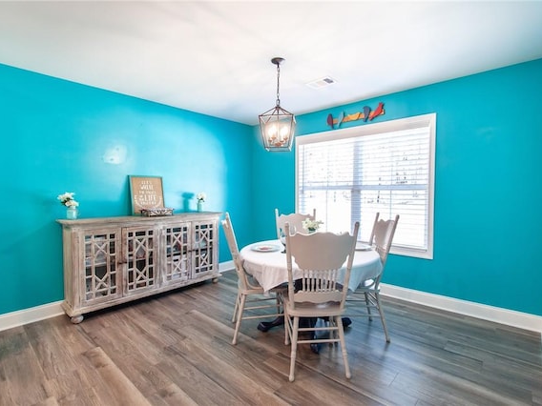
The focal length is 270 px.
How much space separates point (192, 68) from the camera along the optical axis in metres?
2.68

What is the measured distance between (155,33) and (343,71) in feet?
5.83

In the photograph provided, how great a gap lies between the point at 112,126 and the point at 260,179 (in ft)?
8.04

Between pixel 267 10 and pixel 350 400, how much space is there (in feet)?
8.53

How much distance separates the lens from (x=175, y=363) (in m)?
2.09

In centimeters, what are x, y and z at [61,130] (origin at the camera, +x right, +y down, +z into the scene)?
(-228, -80, 295)

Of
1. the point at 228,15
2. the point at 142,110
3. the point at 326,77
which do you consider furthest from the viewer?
the point at 142,110

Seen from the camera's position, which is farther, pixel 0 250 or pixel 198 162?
pixel 198 162

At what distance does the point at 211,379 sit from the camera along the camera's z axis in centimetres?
191

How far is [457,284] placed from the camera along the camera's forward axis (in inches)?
116

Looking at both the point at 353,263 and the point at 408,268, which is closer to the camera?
the point at 353,263

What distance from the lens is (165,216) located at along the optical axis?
341 centimetres

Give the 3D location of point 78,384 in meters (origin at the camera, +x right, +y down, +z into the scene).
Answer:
(-1.33, 1.25, 1.87)

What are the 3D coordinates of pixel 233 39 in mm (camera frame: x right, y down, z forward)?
(-303, -1313, 2167)

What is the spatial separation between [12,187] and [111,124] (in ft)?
3.92

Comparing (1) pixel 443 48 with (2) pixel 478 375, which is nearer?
(2) pixel 478 375

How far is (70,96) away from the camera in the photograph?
9.83 feet

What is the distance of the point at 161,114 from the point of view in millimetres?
3800

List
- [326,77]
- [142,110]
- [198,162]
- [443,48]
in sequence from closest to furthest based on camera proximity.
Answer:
[443,48]
[326,77]
[142,110]
[198,162]

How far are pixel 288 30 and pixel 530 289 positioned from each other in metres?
3.19

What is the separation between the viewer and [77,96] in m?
3.05

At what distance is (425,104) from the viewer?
3.13 metres

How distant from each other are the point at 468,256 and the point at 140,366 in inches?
129
